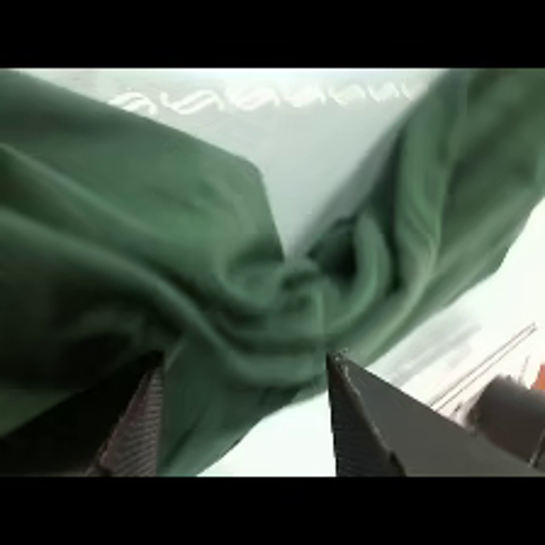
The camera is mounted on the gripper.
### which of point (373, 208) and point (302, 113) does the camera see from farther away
point (373, 208)

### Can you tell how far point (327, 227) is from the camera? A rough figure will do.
33cm

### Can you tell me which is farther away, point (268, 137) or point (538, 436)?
point (538, 436)

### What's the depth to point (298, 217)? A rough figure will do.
31cm

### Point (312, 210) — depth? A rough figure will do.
32cm

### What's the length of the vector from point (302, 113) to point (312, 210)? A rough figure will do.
5cm

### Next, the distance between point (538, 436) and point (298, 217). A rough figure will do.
38cm

